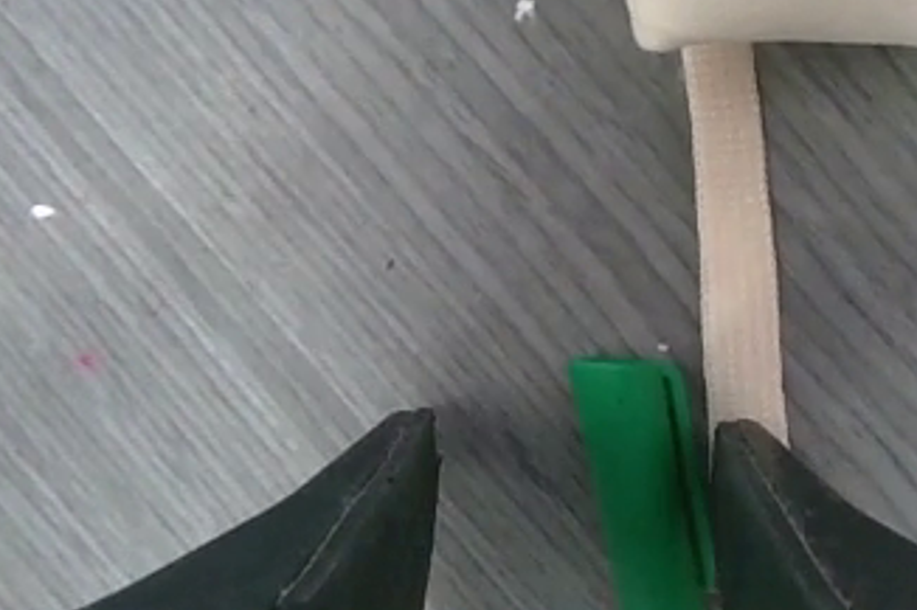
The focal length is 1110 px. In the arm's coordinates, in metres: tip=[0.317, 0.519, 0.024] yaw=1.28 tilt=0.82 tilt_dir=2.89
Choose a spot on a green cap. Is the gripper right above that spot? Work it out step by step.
Green cap: at (637, 425)
Going straight down, the gripper lands at: (571, 435)
Gap right in the image ~ 0.009 m
Gap up in the image ~ 0.002 m
Image right, in the arm's axes = (cos(yaw), sin(yaw)) = (cos(1.28), sin(1.28)) = (0.287, 0.958)
Image up, in the arm's axes = (-sin(yaw), cos(yaw)) = (-0.958, 0.287)
Move = gap right * image right + gap up * image up = 0.009 * (0.287, 0.958) + 0.002 * (-0.958, 0.287) = (0.001, 0.009) m
New position = tip + move = (0.317, 0.519) + (0.001, 0.009) = (0.318, 0.528) m
Distance to move = sqrt(0.001**2 + 0.009**2) = 0.009 m
Lined up (within 0.02 m)? 0.009 < 0.02, so yes
